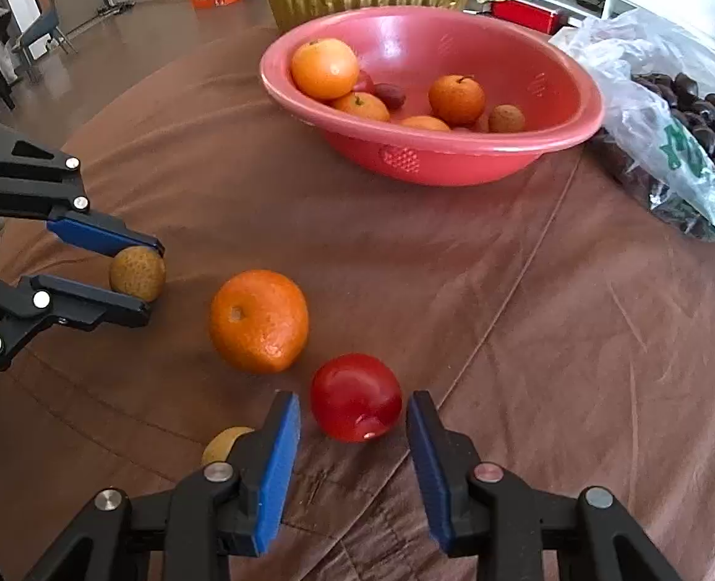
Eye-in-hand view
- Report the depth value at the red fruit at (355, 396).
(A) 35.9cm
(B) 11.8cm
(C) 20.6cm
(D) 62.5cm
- (B) 11.8cm
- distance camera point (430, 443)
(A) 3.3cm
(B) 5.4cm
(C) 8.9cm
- (C) 8.9cm
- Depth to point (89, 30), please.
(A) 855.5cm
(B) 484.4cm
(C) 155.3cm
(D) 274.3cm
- (D) 274.3cm
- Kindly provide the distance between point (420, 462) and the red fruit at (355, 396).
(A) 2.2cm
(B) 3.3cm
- (B) 3.3cm
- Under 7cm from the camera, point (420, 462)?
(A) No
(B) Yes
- (A) No
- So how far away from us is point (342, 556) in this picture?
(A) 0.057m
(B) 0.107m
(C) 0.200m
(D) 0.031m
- (B) 0.107m
